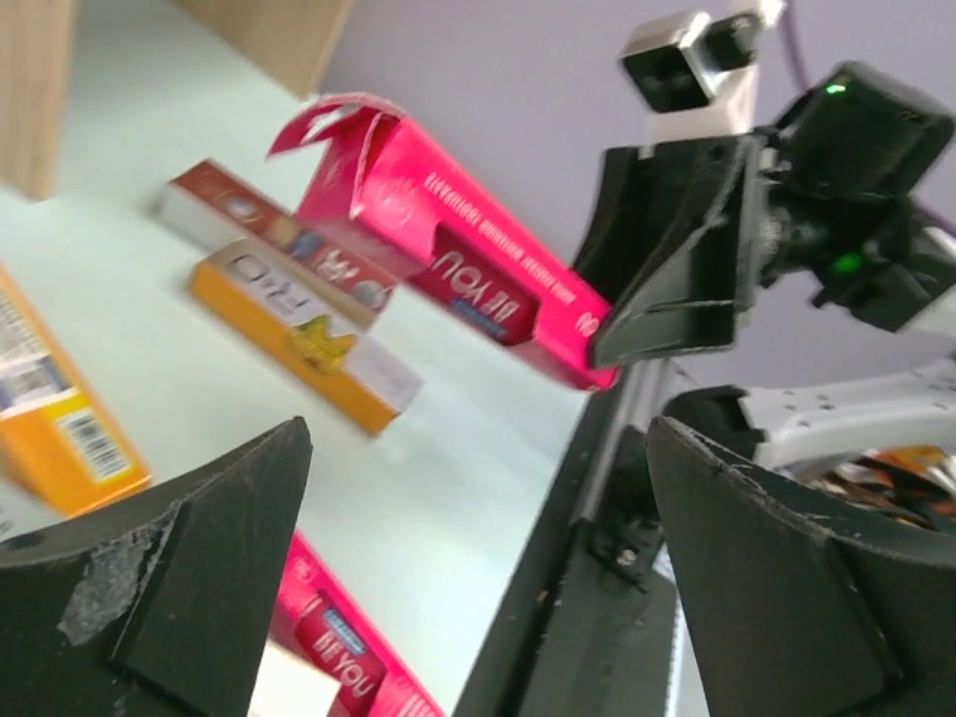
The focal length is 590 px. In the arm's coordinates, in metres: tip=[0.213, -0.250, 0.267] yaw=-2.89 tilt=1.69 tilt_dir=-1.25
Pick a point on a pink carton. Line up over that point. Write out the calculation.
Pink carton: pixel (386, 194)
Going straight down, the gripper lands at: (217, 711)
Error right in the picture: about -0.040 m, ignoring height (the point only appears right of the landing spot because of the viewpoint)
Error up in the picture: about 0.071 m
Picture right, in the arm's axes = (cos(yaw), sin(yaw)) = (cos(-2.89), sin(-2.89)) = (-0.969, -0.249)
Picture up, in the arm's axes = (-sin(yaw), cos(yaw)) = (0.249, -0.969)
Move = error right * picture right + error up * picture up = -0.040 * (-0.969, -0.249) + 0.071 * (0.249, -0.969) = (0.056, -0.059) m
Goal = tip + move = (0.213, -0.250) + (0.056, -0.059) = (0.269, -0.309) m
Distance to move = sqrt(0.056^2 + (-0.059)^2) = 0.081 m
Lined up to begin with (within 0.02 m)? 0.081 >= 0.02, so no
